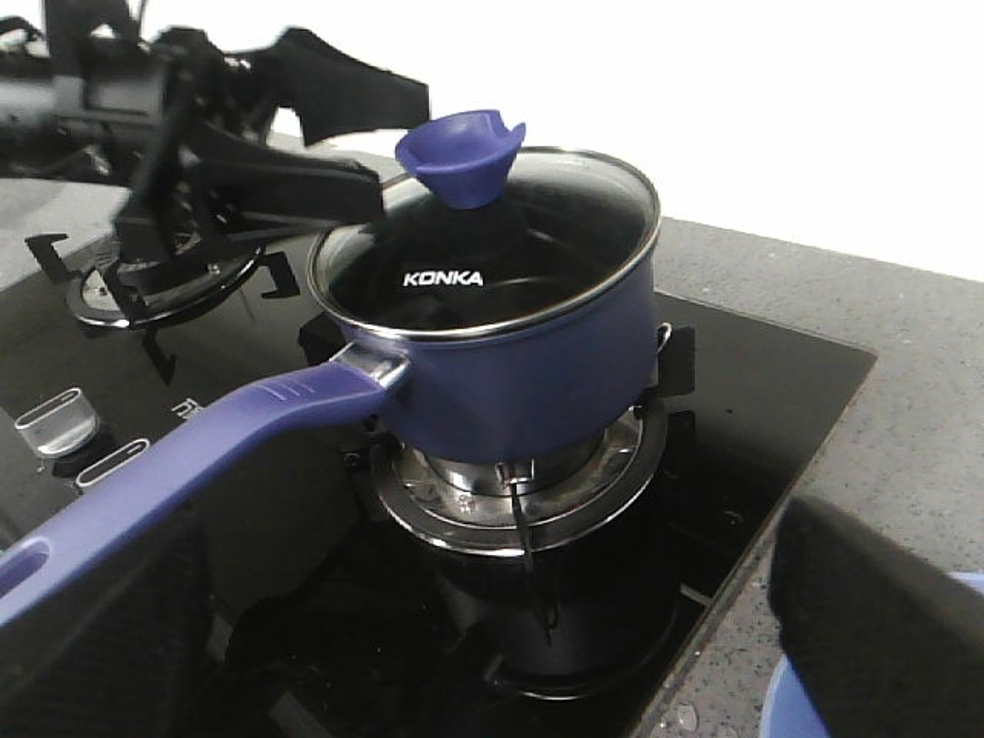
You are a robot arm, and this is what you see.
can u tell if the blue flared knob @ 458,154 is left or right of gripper Left
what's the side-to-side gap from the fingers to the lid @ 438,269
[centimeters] Left 2.4 cm
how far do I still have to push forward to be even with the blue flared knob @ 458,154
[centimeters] 26.0 cm
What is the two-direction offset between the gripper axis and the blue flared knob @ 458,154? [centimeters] Left 1.5 cm, then up 3.5 cm
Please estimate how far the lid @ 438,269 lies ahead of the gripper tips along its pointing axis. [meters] 0.226 m
